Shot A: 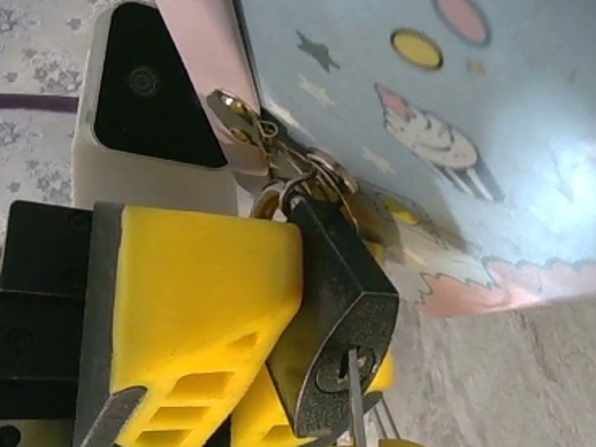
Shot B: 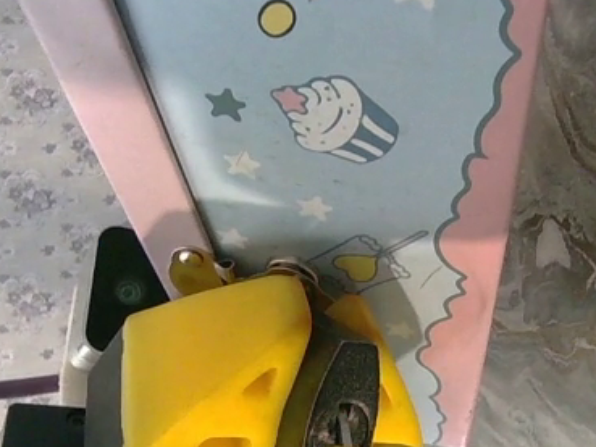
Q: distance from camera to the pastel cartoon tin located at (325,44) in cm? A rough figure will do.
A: The pastel cartoon tin located at (325,44) sits about 9 centimetres away.
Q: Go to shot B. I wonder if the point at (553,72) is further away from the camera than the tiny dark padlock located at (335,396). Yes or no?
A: Yes.
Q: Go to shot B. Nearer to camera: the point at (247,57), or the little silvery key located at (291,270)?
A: The point at (247,57) is nearer.
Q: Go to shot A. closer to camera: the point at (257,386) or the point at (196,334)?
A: The point at (196,334), it seems.
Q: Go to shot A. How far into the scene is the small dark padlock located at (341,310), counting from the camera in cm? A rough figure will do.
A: The small dark padlock located at (341,310) sits about 10 centimetres away.
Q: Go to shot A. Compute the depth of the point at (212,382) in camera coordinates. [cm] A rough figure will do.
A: I'd say 12 centimetres.
